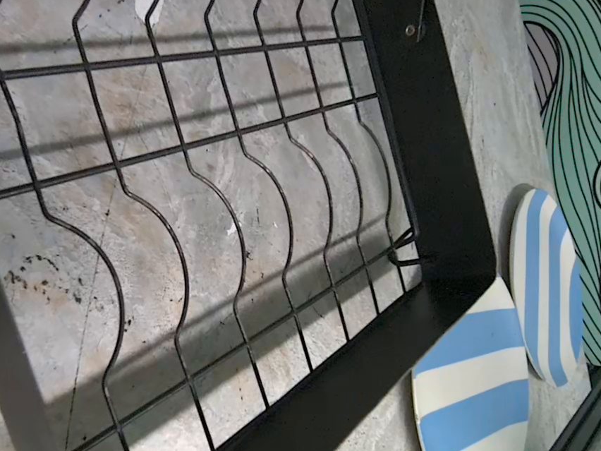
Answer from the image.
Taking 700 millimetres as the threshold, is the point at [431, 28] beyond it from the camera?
Nope
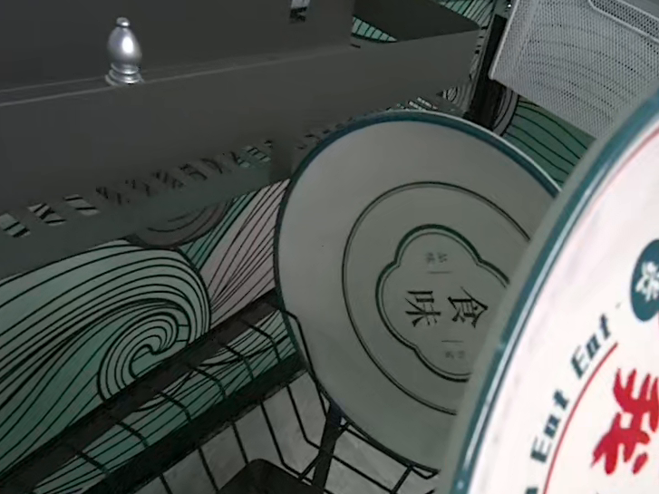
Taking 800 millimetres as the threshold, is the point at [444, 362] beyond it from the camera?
Nope
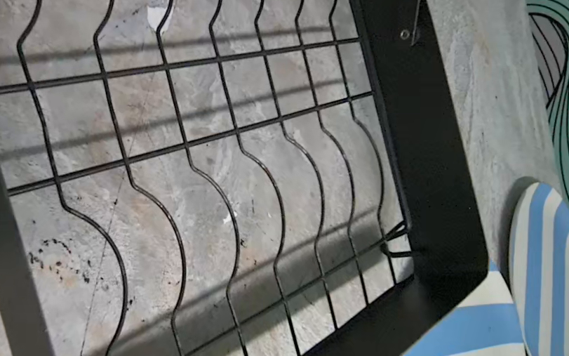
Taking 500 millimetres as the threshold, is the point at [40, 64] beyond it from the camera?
Nope
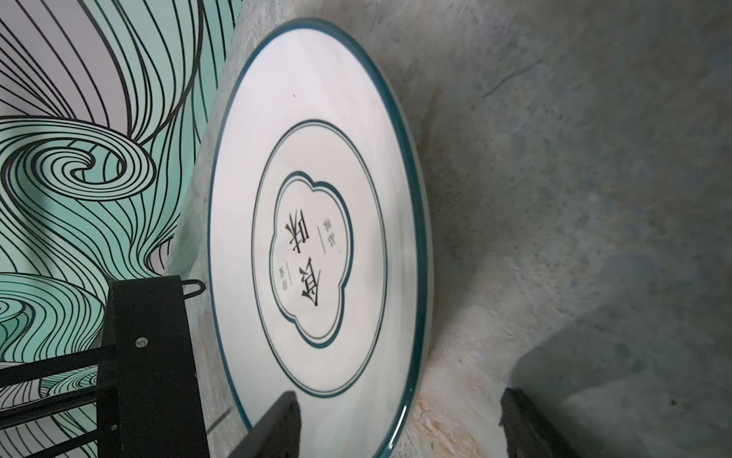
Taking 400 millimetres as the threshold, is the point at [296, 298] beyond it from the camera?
Nope
